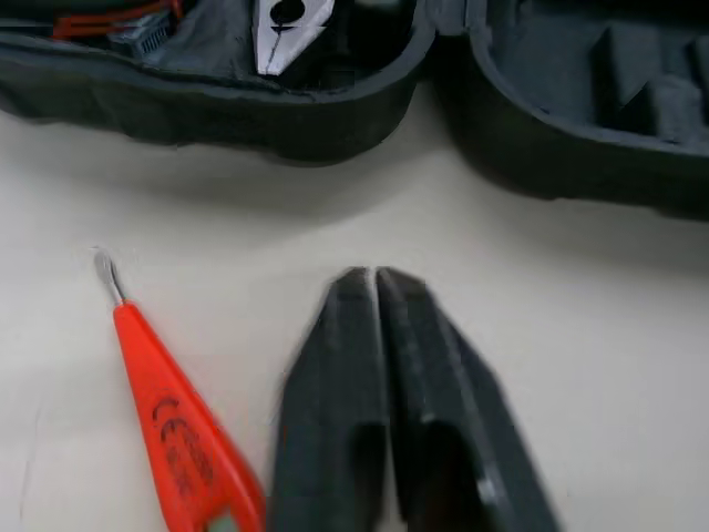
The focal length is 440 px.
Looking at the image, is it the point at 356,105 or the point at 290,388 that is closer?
the point at 290,388

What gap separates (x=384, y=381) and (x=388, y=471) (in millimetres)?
15

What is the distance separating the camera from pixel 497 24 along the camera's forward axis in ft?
0.423

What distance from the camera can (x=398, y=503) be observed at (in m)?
0.065

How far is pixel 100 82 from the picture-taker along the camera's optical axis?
0.366ft

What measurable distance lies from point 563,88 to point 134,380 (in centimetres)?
14.6

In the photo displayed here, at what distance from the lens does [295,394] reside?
60 mm

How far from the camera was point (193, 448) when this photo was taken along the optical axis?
0.090 metres

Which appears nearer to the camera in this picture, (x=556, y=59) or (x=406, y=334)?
(x=406, y=334)

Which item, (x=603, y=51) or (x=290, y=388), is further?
(x=603, y=51)

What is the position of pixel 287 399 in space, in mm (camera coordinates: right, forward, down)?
(-9, 60, 18)

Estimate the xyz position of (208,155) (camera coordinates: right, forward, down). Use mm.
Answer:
(-45, 136, -34)

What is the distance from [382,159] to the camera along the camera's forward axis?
0.133 meters

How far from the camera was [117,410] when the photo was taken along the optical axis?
10.1 centimetres

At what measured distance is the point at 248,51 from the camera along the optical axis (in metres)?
0.132

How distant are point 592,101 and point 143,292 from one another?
14.2 cm

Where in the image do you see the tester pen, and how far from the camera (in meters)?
(176,427), 0.092 meters
